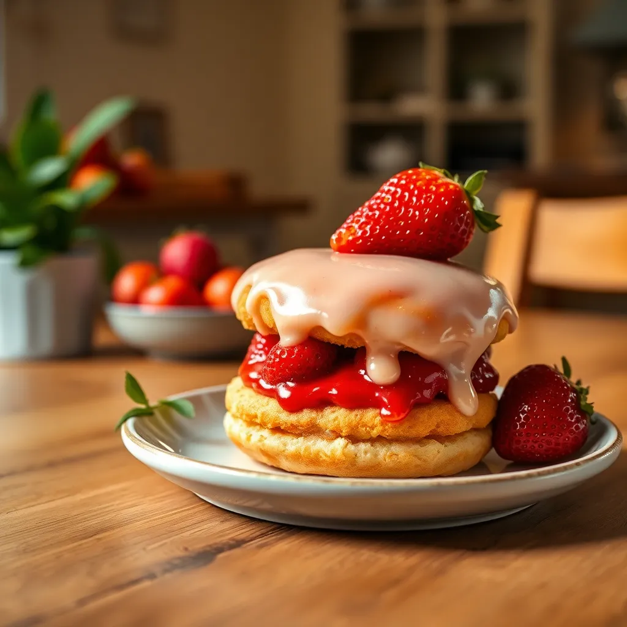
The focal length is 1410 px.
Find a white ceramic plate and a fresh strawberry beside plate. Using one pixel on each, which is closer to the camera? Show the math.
White ceramic plate: at (347, 498), depth: about 40.6 cm
Fresh strawberry beside plate: at (542, 415), depth: about 46.8 cm
Comparison: 40.6 < 46.8
Answer: white ceramic plate
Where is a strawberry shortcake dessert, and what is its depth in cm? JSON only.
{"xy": [375, 341], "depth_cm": 45.4}
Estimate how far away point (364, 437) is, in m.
0.455
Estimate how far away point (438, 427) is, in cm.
46.0
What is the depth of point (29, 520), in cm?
44.7
